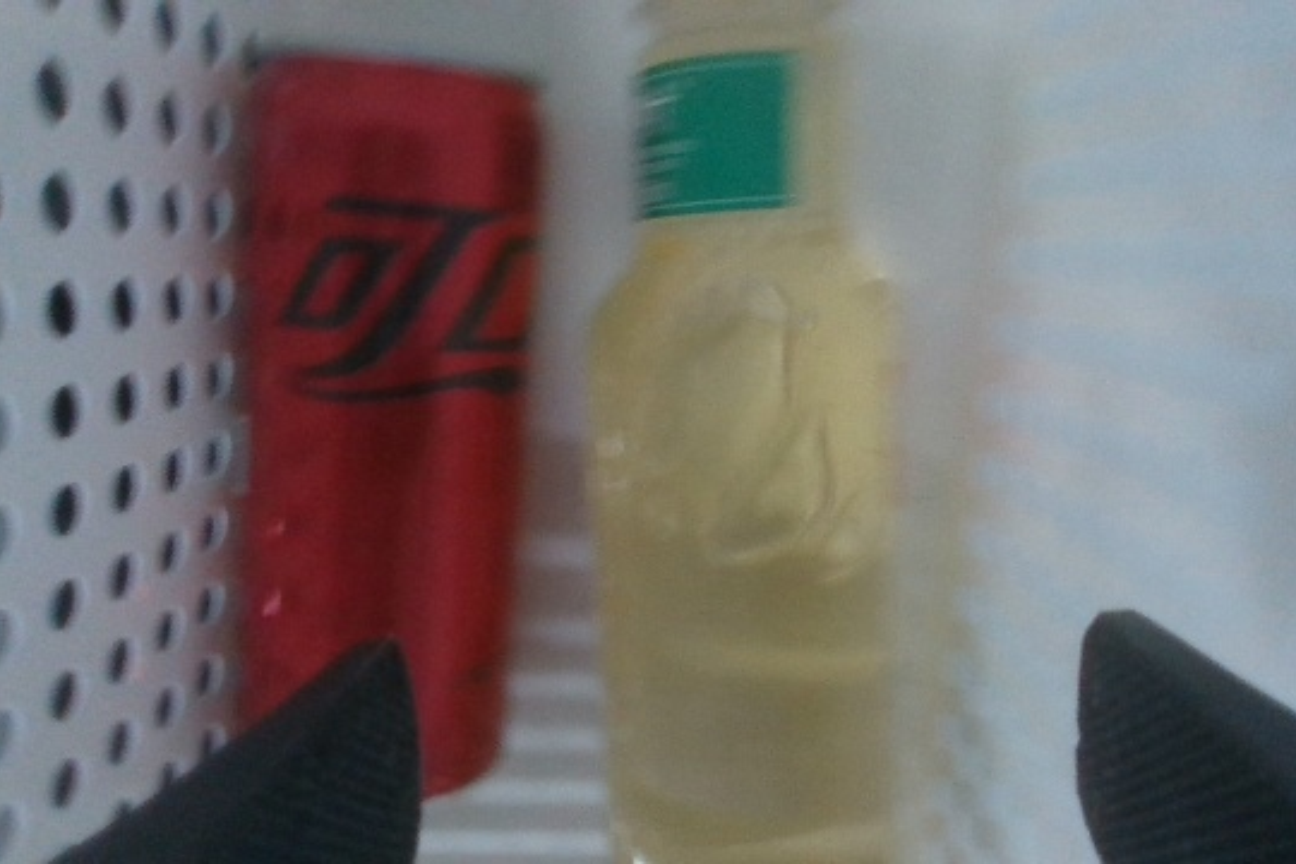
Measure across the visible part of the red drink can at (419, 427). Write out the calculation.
Actual size ≈ 5.2 cm
Opposite edges: (250, 417), (523, 434)
Size in the image = √((523 - 250)² + (434 - 417)²) = 274 px
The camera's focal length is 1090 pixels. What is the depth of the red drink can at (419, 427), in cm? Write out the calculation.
Distance = focal length × actual size / size in the image = 1090 × 5.2 / 274 = 20.7 cm
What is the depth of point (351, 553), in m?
0.213
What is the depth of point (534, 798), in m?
0.258
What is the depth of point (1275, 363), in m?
0.265
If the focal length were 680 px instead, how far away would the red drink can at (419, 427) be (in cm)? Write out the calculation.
Distance = focal length × actual size / size in the image = 680 × 5.2 / 274 = 12.9 cm
